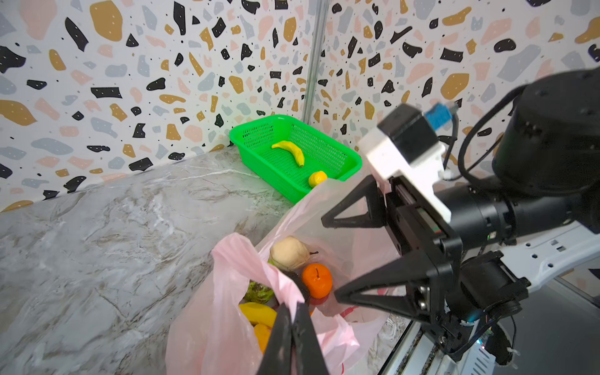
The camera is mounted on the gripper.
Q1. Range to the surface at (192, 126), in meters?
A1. 0.671

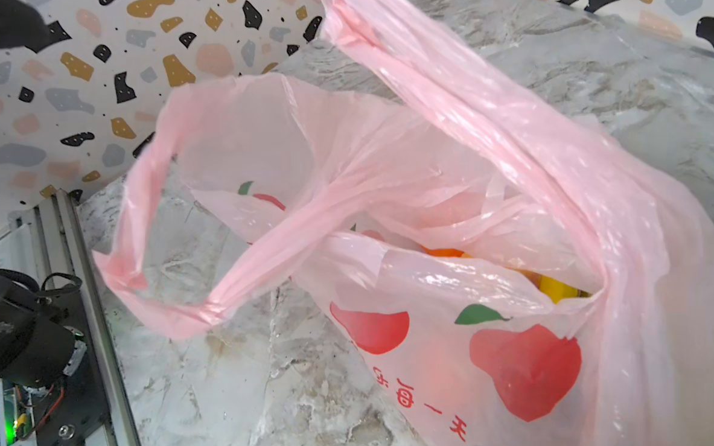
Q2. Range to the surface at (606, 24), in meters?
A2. 0.522

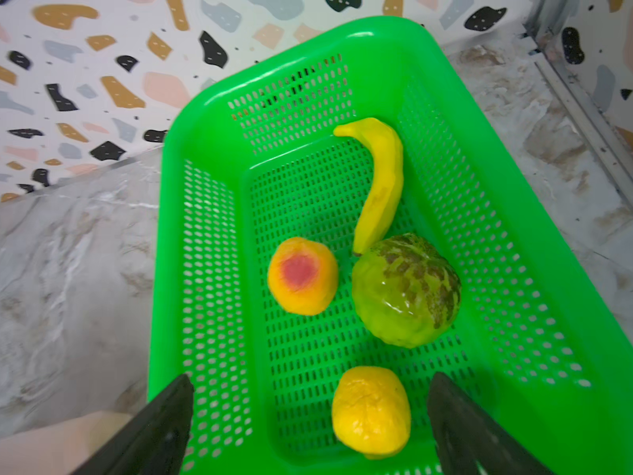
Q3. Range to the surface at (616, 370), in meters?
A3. 0.123

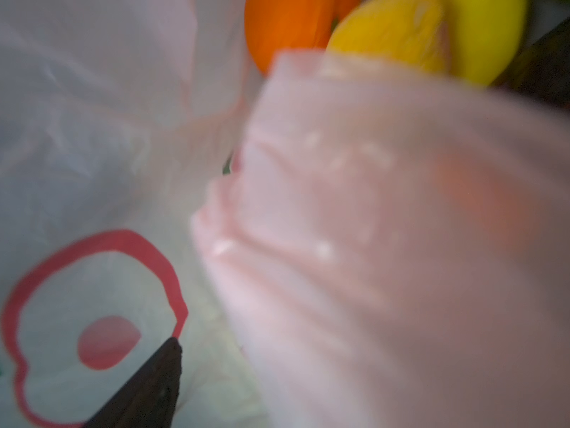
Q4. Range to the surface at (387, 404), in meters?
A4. 0.083

